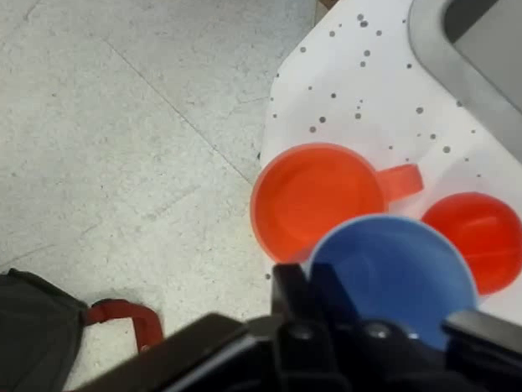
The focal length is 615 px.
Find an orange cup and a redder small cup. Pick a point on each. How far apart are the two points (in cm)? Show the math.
Orange cup: at (308, 197), depth ≈ 27.5 cm
Redder small cup: at (480, 242), depth ≈ 26.5 cm
Offset across the image ≈ 7.5 cm
Depth offset = 27.5 − 26.5 = 1.0 cm
Total distance = √(offset across the image² + depth offset²) = √(7.5² + 1.0²) = 7.6 cm
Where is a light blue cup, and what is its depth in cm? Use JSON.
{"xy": [400, 262], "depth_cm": 19.6}
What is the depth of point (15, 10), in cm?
85.9
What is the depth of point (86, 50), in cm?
85.3
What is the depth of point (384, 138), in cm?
29.8
